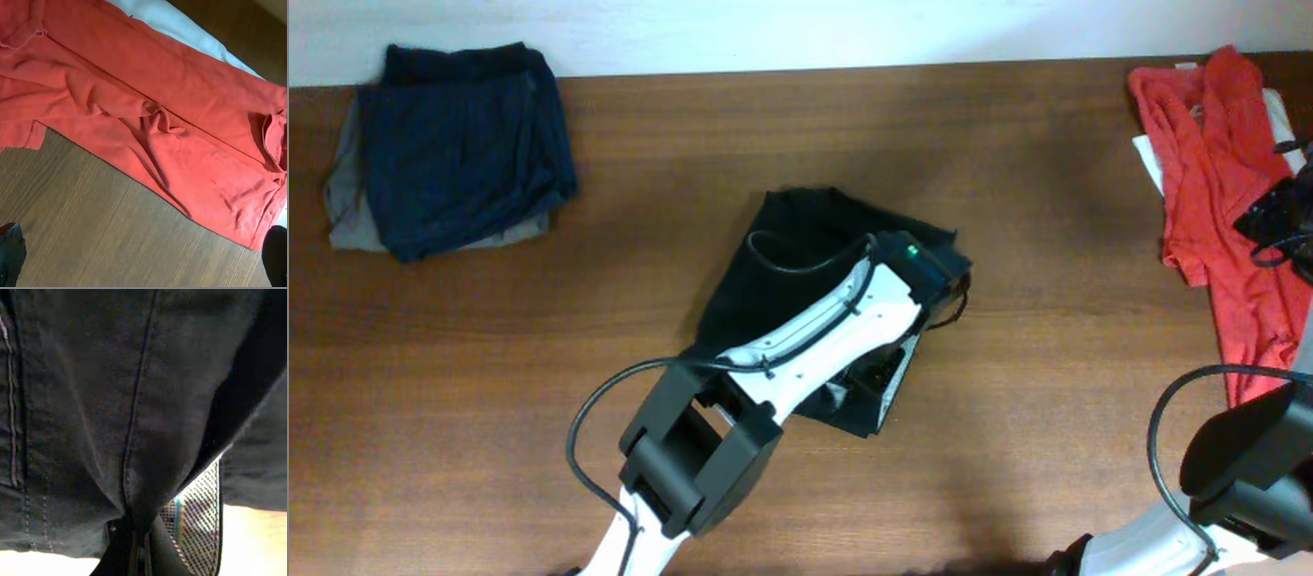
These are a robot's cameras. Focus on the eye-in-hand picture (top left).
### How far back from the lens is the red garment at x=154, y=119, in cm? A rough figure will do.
31 cm

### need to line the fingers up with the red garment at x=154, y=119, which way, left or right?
right

